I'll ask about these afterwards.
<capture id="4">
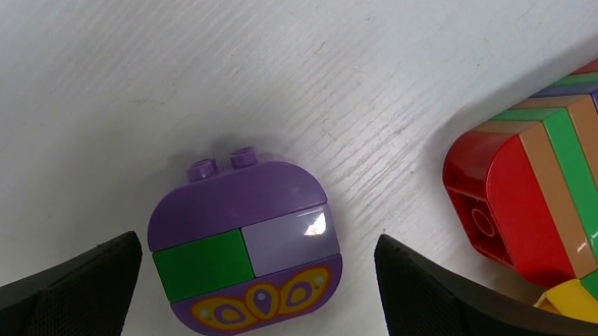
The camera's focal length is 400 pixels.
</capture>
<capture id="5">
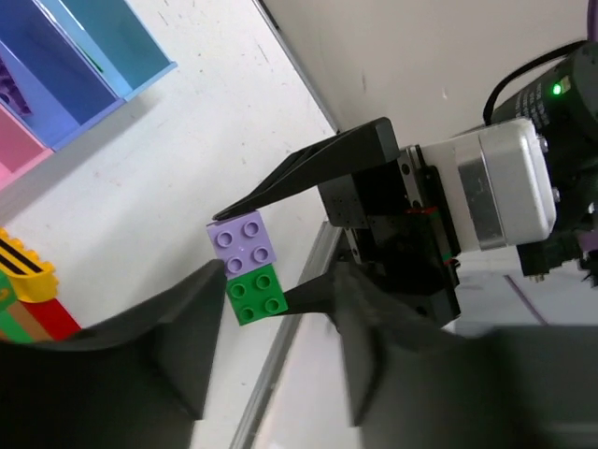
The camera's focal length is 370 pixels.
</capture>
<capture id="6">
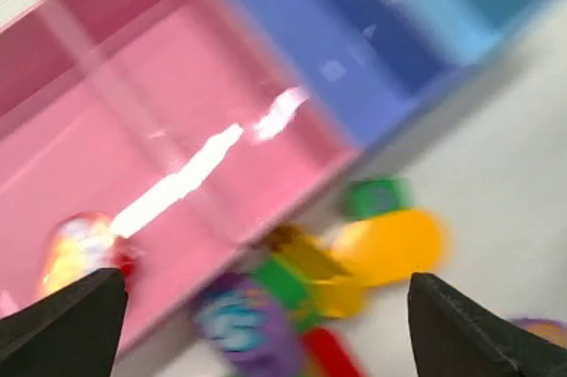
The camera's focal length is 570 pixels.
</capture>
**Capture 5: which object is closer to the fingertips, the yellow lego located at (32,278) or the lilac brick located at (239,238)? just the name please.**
The lilac brick

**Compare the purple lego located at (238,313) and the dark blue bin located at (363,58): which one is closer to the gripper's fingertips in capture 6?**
The purple lego

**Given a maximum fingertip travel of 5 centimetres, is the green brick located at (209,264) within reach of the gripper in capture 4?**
Yes

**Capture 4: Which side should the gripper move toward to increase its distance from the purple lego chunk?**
Left

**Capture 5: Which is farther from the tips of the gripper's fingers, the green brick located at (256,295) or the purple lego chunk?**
The purple lego chunk

